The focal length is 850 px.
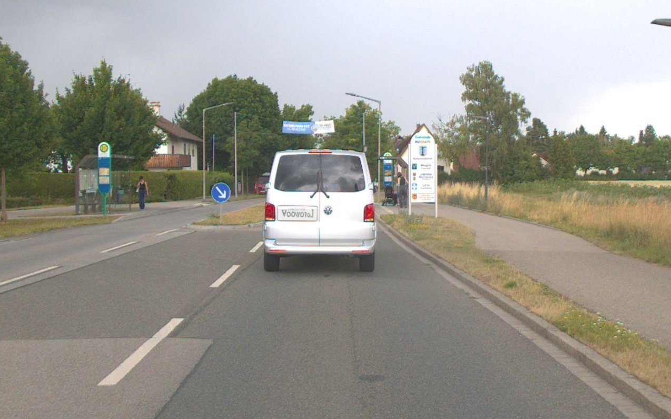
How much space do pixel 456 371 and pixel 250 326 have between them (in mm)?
2783

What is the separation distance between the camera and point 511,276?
41.5 ft

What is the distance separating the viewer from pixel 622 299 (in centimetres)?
1086

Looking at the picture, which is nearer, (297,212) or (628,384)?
(628,384)

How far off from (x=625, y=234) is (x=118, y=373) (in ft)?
51.5

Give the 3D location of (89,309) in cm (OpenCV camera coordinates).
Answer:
(-284, 110, 995)

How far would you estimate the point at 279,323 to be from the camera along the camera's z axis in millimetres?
9077

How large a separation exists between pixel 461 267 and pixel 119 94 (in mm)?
33230

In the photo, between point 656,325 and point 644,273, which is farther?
point 644,273

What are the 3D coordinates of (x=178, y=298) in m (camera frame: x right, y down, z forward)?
(-1.99, 1.08, 10.89)

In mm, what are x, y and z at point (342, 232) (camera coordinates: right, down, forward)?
(115, 349, 13312)

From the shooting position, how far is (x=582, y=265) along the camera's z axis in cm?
1512

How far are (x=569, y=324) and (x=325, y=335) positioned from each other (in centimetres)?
243

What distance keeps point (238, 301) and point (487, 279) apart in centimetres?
384

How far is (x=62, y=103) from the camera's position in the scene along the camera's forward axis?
135 ft

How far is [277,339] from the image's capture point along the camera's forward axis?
27.0 ft

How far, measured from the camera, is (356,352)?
24.5 ft

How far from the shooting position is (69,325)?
29.8ft

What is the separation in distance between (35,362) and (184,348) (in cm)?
127

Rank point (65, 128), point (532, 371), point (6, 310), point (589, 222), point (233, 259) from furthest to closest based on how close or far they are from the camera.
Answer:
point (65, 128), point (589, 222), point (233, 259), point (6, 310), point (532, 371)

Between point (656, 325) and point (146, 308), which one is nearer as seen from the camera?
point (656, 325)

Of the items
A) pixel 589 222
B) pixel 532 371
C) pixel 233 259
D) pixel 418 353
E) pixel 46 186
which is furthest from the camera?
pixel 46 186

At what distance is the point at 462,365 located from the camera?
7.03m
